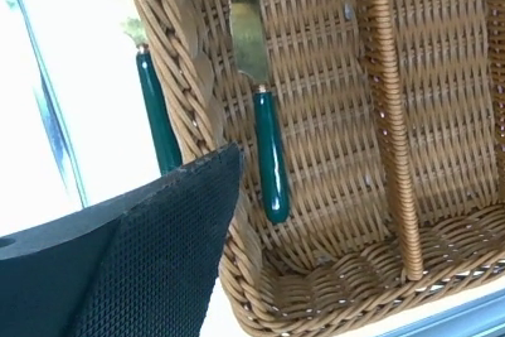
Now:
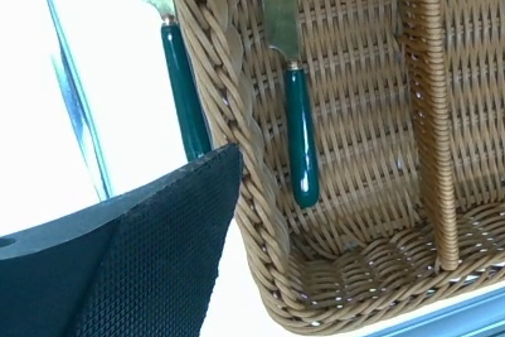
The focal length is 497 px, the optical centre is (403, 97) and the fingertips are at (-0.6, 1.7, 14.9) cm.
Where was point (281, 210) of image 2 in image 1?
[253, 226]
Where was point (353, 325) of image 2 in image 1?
[322, 335]
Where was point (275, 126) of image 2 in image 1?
[246, 147]
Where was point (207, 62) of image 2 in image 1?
[176, 87]
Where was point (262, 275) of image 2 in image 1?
[233, 288]
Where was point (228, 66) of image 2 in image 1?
[196, 90]
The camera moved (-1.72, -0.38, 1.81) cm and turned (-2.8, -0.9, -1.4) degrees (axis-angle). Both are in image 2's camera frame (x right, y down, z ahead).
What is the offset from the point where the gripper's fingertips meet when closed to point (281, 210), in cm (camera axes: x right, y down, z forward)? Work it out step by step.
In image 1: (253, 226)
Lens distortion: small
Without the rotation = (253, 226) rotated by (2.8, 0.9, 1.4) degrees = (260, 196)
Disparity in x = 260 − 281 = -21 px
Pixels from centre = 260 − 403 = -143 px
Depth = (focal length × move right − pixels from centre × move ahead) / disparity = (497 × (-1.72) − (-143) × 1.81) / (-21) = (-854.84 − (-258.83)) / (-21) = -596.01 / (-21) = 28.4 cm
Right of the camera = (x − centre x) × depth / focal length = (281 − 403) × 28.4 / 497 = -7.0 cm
Down from the camera = (y − centre y) × depth / focal length = (210 − 97) × 28.4 / 497 = 6.5 cm
From the fingertips = (right, down, depth) − fingertips = (-7.0, 6.5, 28.4) − (-0.6, 1.7, 14.9) = (-6.4, 4.8, 13.5) cm
If I closed now, would that point be between the fingertips? no
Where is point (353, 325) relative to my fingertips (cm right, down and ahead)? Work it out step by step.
In image 1: (322, 335)
Lens distortion: small
Without the rotation = (322, 335) rotated by (2.8, 0.9, 1.4) degrees = (326, 303)
Disparity in x = 326 − 353 = -27 px
Pixels from centre = 326 − 403 = -77 px
Depth = (focal length × move right − pixels from centre × move ahead) / disparity = (497 × (-1.72) − (-77) × 1.81) / (-27) = (-854.84 − (-139.37)) / (-27) = -715.47 / (-27) = 26.5 cm
Right of the camera = (x − centre x) × depth / focal length = (353 − 403) × 26.5 / 497 = -2.7 cm
Down from the camera = (y − centre y) × depth / focal length = (325 − 97) × 26.5 / 497 = 12.2 cm
From the fingertips = (right, down, depth) − fingertips = (-2.7, 12.2, 26.5) − (-0.6, 1.7, 14.9) = (-2.1, 10.5, 11.6) cm
If I closed now, would that point be between the fingertips? no
